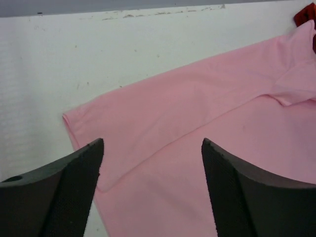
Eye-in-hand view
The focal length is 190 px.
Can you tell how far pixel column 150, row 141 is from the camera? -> 0.313 m
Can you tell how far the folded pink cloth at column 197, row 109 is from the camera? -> 0.350 m
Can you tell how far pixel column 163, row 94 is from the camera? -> 0.344 m
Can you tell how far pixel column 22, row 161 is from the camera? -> 0.265 m
